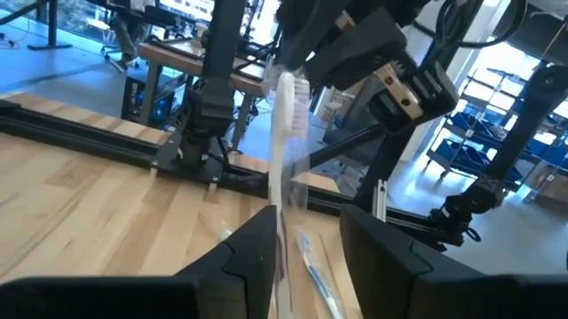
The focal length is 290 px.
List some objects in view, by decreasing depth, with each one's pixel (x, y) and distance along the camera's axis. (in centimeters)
- metal shelving cart: [461, 145]; 402.2 cm
- black computer tower: [163, 104]; 239.1 cm
- wooden desk: [158, 57]; 156.2 cm
- wrapped toothbrush: [319, 282]; 40.8 cm
- wooden desk: [63, 212]; 36.8 cm
- wrapped toothbrush: [288, 95]; 13.2 cm

